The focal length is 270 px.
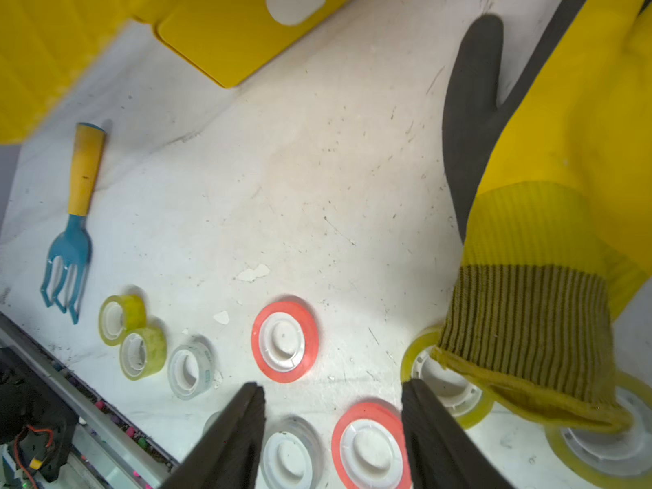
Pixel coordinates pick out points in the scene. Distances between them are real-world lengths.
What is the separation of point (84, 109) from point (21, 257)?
225mm

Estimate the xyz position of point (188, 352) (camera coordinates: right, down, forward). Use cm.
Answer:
(-11.6, 8.5, 23.6)

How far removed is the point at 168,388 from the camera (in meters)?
0.26

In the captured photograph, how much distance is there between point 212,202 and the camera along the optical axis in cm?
25.6

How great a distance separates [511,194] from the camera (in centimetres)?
12.1

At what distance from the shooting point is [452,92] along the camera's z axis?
0.16m

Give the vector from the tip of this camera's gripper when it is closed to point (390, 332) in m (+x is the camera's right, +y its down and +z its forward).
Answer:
(0.040, 0.005, 0.083)

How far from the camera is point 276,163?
0.23 m

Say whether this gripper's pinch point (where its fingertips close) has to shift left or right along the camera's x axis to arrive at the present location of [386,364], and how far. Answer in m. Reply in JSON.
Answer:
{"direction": "right", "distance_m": 0.037}

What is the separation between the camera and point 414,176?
18.0 centimetres

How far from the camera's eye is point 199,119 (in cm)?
27.2

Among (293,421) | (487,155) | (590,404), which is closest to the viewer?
(590,404)

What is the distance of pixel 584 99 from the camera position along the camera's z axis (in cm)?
11.6

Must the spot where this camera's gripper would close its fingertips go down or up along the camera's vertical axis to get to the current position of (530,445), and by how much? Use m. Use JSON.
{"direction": "down", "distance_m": 0.051}

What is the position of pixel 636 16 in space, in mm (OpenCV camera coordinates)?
(138, -94, 117)

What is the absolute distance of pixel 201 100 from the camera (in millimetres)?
272

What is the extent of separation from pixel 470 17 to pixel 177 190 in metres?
0.28

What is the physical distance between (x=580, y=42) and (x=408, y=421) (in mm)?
165

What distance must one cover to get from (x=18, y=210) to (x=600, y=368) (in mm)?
667

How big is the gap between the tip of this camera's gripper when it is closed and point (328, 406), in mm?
112

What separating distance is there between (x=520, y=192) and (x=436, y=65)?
0.358 ft

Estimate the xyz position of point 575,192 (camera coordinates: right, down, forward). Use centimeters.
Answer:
(10.6, -2.0, 11.4)

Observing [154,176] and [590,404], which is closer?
[590,404]

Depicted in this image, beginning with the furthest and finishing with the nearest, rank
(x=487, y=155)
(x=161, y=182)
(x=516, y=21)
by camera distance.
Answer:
(x=161, y=182)
(x=516, y=21)
(x=487, y=155)

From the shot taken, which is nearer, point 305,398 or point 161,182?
point 305,398

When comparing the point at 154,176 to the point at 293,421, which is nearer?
the point at 293,421

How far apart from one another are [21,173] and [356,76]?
54.9cm
